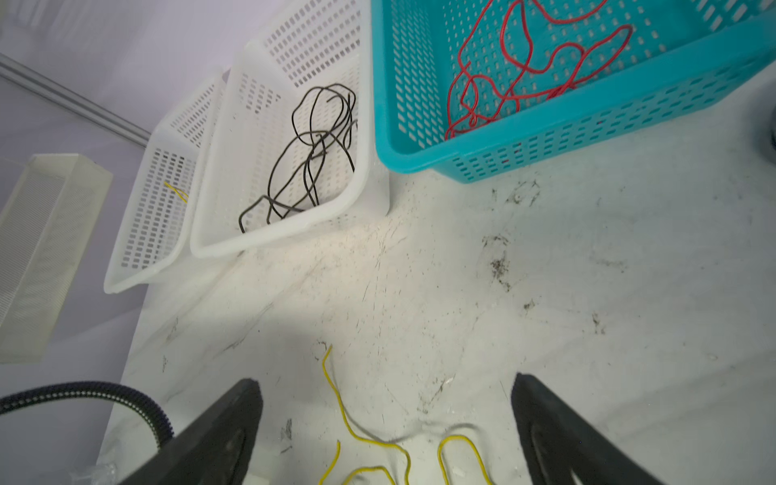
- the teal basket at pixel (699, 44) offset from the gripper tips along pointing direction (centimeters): 8.3
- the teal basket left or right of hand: right
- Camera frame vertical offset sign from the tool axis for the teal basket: up
